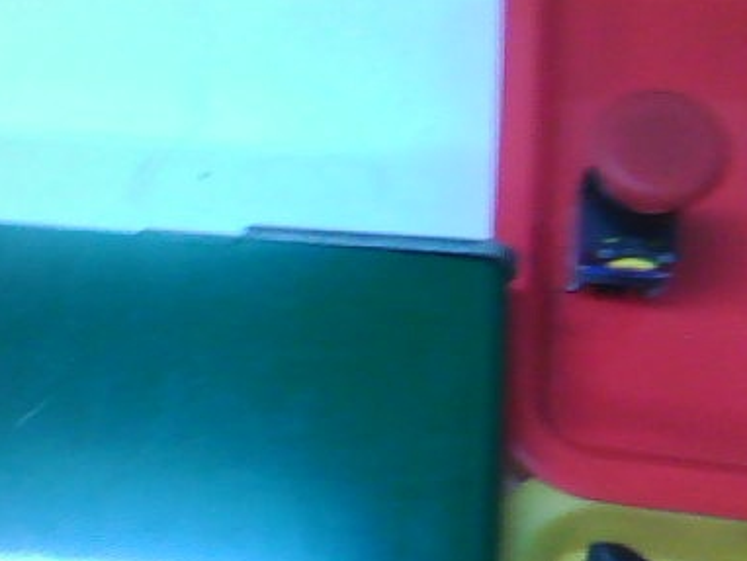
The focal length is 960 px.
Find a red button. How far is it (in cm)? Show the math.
Pixel: (659, 147)
Edges: (659, 92), (659, 212)
Size in the image = 212 - 92 = 120 px
Physical size: about 3.7 cm
Distance from the camera = focal length * physical size / size in the image = 960 * 3.7 / 120 = 29.6 cm
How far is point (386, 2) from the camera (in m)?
0.400
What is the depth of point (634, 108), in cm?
28.5
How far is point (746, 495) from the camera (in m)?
0.287
